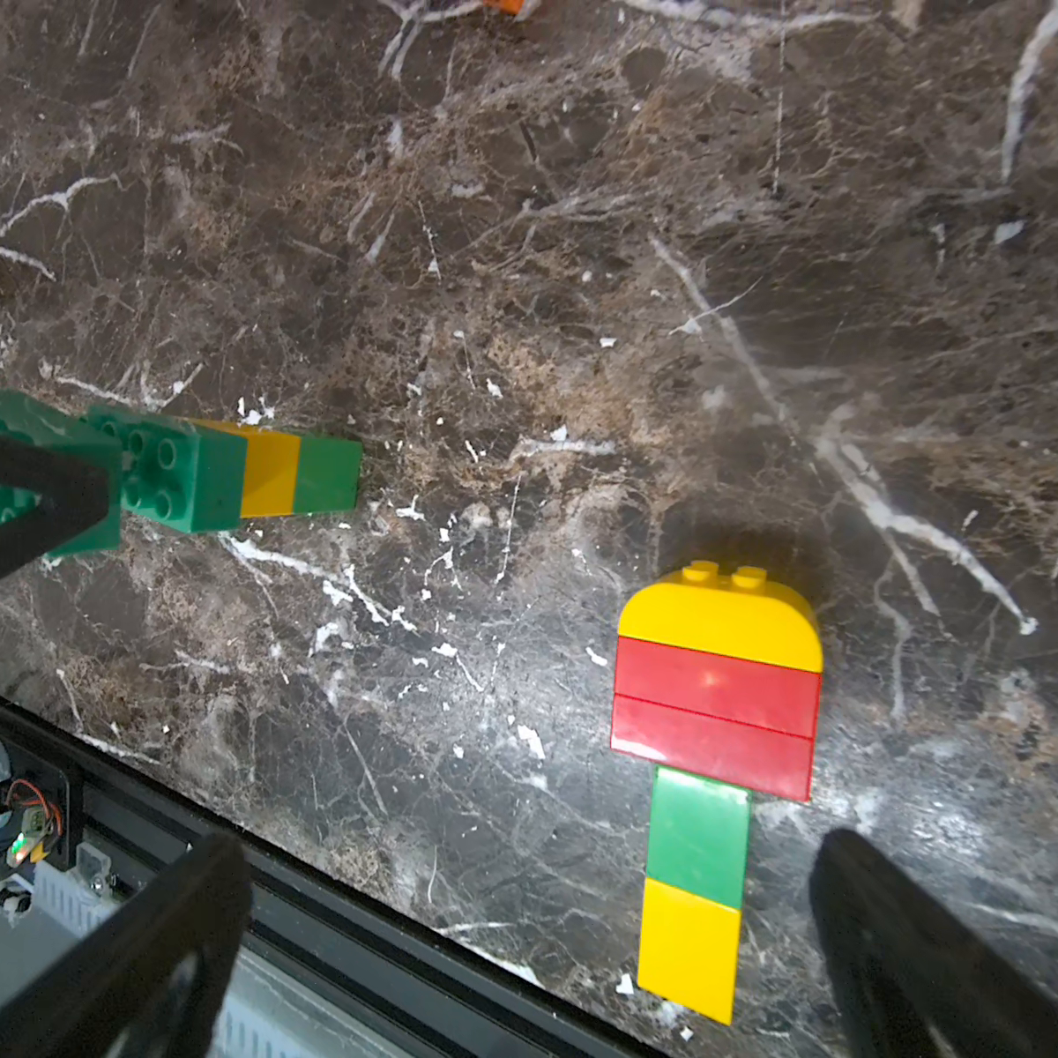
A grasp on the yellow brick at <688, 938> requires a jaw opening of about three centimetres.
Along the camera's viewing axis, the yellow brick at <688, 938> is twenty centimetres out.
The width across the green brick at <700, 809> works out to three centimetres.
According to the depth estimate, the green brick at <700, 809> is twenty centimetres from the camera.
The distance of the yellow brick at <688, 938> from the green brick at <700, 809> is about four centimetres.
